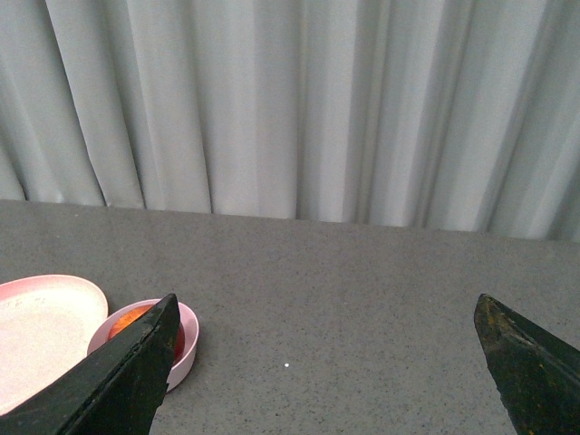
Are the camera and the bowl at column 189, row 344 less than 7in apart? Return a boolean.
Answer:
False
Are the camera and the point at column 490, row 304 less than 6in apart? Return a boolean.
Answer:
True
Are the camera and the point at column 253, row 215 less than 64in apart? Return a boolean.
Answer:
True
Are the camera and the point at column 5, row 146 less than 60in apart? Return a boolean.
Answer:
True
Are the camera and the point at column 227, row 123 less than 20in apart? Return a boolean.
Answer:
False
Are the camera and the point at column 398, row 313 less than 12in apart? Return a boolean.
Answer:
False
